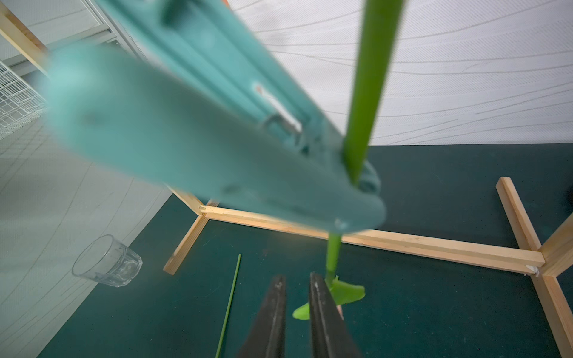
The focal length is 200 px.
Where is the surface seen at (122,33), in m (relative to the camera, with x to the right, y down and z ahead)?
(-0.460, -0.354, 0.539)

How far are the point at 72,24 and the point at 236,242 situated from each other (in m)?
0.618

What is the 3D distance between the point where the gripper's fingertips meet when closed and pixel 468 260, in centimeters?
31.8

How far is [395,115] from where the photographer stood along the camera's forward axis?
1.533ft

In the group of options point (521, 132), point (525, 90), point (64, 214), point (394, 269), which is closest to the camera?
point (394, 269)

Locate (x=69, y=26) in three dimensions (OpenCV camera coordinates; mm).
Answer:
(-527, -323, 472)

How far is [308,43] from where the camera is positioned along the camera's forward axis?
43.5cm

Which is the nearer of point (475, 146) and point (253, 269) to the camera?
point (253, 269)

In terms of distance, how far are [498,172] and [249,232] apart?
1.642 ft

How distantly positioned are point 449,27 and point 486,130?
21.2cm

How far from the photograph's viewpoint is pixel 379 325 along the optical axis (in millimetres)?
274

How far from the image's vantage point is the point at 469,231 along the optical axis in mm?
319

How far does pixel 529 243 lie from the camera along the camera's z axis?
0.276 meters

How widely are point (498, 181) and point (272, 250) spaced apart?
1.378 ft

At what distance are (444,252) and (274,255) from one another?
0.917ft

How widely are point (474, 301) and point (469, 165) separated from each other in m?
0.246

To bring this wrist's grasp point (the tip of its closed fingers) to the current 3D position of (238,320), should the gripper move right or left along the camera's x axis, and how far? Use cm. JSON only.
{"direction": "left", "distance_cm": 2.0}

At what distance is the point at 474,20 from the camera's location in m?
0.318

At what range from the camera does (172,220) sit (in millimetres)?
558

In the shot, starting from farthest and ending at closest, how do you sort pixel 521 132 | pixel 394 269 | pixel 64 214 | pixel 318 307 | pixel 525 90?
pixel 64 214
pixel 521 132
pixel 525 90
pixel 394 269
pixel 318 307

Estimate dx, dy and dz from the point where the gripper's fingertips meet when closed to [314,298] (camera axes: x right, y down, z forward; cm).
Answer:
(0.8, -0.3, -1.2)

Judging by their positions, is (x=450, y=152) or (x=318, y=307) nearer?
(x=318, y=307)

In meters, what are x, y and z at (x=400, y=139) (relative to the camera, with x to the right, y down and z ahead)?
(0.263, -0.080, 0.494)

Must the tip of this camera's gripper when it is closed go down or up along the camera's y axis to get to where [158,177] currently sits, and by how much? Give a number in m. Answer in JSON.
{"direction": "up", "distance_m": 0.050}

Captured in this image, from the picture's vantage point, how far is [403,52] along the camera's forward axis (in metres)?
0.384

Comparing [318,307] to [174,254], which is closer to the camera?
[318,307]

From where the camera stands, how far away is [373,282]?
311 mm
